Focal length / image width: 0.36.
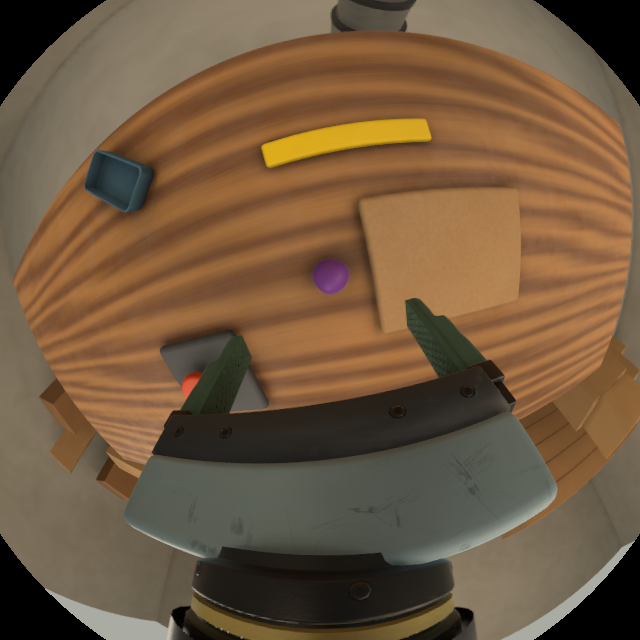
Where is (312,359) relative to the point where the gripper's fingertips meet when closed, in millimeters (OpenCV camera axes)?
(-13, 46, 156)

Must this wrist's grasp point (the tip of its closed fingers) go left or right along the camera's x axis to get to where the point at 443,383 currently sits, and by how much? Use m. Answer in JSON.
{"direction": "right", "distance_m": 0.033}

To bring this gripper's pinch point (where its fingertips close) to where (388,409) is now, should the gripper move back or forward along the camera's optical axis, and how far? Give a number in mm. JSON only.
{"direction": "back", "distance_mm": 96}

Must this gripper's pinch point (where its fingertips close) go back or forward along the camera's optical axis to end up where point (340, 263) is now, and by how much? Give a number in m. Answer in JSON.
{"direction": "forward", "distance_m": 0.073}

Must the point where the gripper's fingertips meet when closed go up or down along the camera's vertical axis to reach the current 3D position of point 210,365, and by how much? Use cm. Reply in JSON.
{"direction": "down", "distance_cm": 2.0}

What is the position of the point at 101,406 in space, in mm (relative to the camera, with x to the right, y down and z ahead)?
(-604, 239, 405)

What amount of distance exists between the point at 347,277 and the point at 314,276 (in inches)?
1.32

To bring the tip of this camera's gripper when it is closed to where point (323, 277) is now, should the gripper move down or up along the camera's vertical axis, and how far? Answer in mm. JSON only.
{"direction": "up", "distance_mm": 49}

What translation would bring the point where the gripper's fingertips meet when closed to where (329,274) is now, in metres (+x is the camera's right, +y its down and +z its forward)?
(0.007, -0.051, 0.070)

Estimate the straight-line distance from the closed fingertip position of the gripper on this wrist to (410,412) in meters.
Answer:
0.103

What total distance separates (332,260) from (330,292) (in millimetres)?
33

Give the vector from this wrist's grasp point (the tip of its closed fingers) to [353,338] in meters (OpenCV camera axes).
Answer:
(0.040, 0.016, 0.141)

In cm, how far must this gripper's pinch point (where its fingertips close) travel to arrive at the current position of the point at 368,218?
13.4

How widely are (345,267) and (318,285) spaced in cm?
3.3

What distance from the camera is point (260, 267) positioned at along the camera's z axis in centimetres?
25.3

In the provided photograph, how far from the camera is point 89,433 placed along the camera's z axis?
4.743 feet

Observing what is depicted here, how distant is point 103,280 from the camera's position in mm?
254

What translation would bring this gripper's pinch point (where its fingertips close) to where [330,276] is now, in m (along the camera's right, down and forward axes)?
(0.008, -0.049, 0.069)

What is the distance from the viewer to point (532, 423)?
140.5 centimetres

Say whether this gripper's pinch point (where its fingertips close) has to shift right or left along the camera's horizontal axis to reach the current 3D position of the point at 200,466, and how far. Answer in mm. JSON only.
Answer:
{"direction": "left", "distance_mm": 36}
